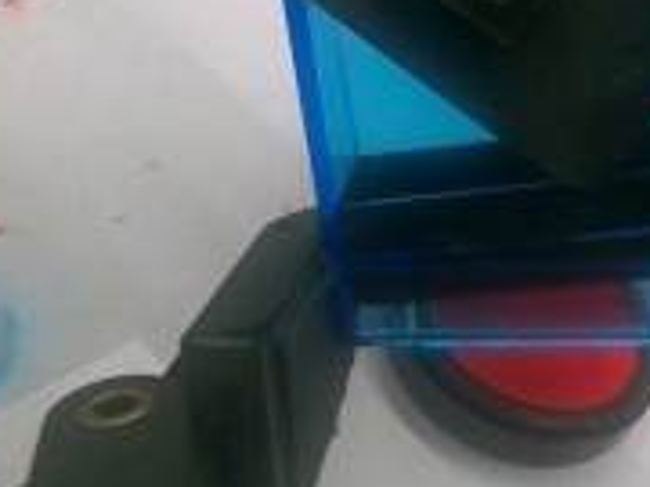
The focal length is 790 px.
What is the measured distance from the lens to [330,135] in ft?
0.29

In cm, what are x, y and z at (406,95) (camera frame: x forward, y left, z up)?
(8.5, -0.9, 1.6)

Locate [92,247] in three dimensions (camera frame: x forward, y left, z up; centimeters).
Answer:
(19.9, 5.3, -0.1)

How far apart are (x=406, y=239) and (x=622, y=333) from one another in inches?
1.05

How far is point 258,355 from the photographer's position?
73mm

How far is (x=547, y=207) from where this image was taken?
8.3 cm

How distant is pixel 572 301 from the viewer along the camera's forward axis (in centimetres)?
8.5

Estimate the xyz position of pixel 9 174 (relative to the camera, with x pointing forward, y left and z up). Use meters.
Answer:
(0.212, 0.076, 0.017)

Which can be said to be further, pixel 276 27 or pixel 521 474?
pixel 276 27

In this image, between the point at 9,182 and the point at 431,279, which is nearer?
the point at 431,279

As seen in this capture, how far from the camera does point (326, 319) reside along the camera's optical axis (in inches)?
3.39

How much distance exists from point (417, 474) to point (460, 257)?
0.09m

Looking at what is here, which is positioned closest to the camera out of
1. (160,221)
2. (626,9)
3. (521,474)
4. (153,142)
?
(626,9)

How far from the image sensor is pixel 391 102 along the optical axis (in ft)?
0.28

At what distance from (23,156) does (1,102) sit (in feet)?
0.07

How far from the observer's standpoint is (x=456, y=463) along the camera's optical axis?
17.0cm

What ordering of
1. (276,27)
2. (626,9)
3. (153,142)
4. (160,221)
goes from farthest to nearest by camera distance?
(276,27)
(153,142)
(160,221)
(626,9)

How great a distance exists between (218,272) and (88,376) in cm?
3.9

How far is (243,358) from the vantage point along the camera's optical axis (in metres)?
0.07

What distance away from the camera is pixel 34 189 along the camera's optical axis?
210 millimetres

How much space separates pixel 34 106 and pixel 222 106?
0.05m

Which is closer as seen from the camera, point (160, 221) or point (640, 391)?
point (640, 391)

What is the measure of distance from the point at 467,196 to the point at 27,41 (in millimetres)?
201
